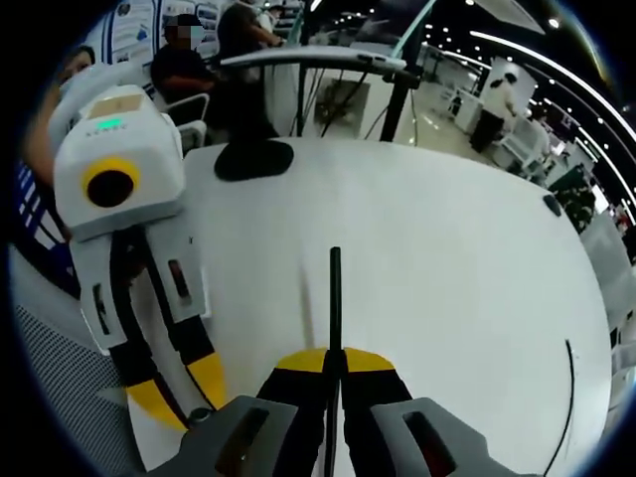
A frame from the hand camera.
- pixel (448,145) rearward offset from pixel (466,384): 2153 millimetres
- pixel (342,239) z distance from camera: 198 millimetres
- pixel (369,276) camera distance: 179 millimetres
